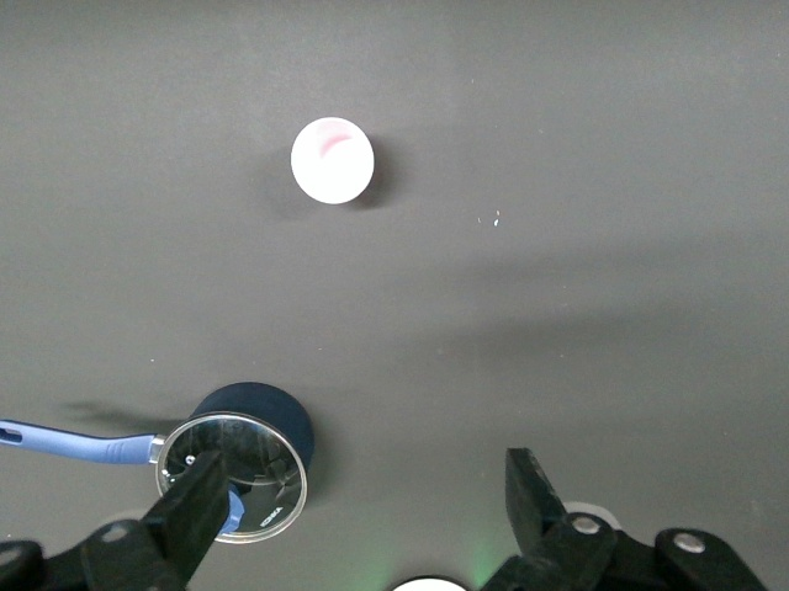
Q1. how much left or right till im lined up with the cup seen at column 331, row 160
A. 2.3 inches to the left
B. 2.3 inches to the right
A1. A

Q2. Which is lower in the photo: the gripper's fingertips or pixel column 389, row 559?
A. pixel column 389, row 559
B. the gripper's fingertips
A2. A

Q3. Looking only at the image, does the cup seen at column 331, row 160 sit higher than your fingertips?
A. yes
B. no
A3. A

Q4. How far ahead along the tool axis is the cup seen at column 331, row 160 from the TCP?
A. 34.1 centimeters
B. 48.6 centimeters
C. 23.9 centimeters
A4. A

